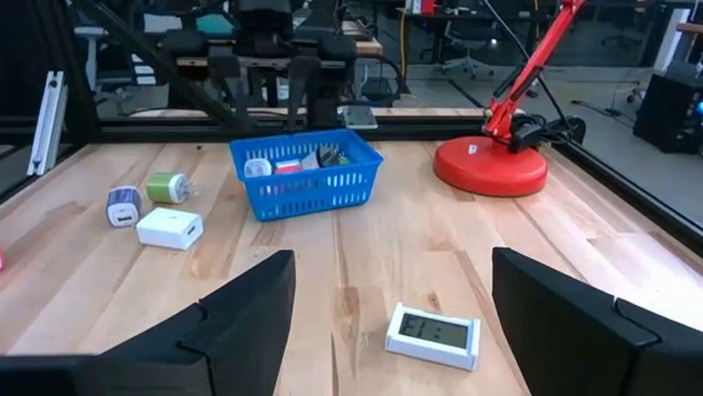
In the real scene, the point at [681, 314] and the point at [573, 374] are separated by thirteen inches, point to point.
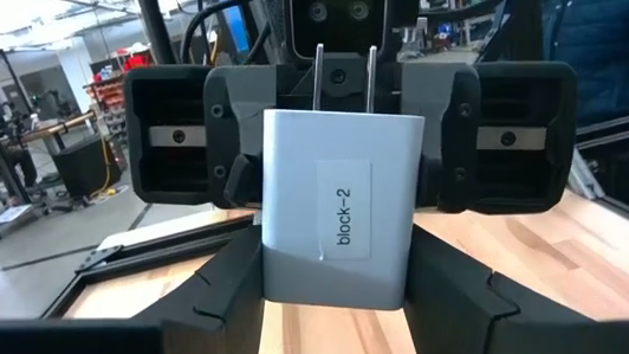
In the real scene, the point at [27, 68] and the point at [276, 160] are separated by two hundred twenty-one inches, point to point.
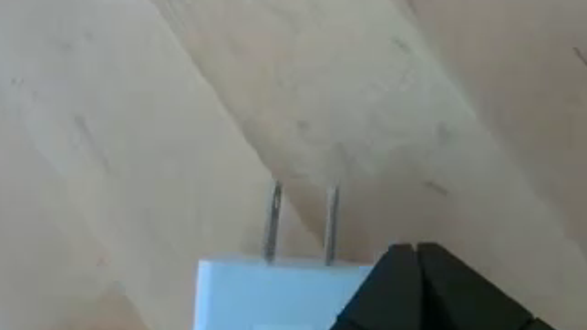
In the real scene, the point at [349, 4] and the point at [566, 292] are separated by three inches, point to point.
